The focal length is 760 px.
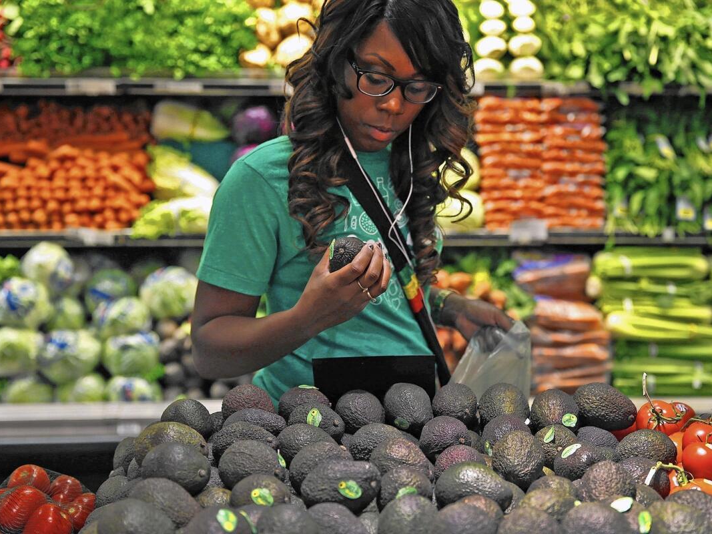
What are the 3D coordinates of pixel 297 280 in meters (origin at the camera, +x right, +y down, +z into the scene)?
(-0.13, 0.03, 1.69)

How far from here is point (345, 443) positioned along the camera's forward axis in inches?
51.3

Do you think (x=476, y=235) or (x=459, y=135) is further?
(x=476, y=235)

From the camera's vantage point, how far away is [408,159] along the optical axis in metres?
1.83

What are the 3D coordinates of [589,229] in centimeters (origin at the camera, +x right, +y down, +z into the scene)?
(117, -19, 380)

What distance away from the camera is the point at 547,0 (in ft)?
13.5

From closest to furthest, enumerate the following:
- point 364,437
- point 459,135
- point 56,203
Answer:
point 364,437 < point 459,135 < point 56,203

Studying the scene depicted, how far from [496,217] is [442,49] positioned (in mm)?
2411

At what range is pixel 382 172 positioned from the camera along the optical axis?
1.81 metres

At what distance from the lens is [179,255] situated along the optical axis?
4053mm

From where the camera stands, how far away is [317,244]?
5.30 feet

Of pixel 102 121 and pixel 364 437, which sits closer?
pixel 364 437

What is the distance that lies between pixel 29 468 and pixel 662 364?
3251 mm

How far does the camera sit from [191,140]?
4.03 m

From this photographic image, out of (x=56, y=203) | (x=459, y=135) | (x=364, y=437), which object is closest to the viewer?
(x=364, y=437)

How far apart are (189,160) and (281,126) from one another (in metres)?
2.35

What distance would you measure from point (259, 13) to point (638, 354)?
8.70 feet

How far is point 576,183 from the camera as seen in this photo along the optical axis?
3.90m

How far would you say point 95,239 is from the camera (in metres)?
3.61

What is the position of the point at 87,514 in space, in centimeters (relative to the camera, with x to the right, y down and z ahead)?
(-47, 43, 133)

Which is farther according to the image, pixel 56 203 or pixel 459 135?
pixel 56 203

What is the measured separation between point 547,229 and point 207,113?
1877 millimetres

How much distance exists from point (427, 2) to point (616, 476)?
968 mm
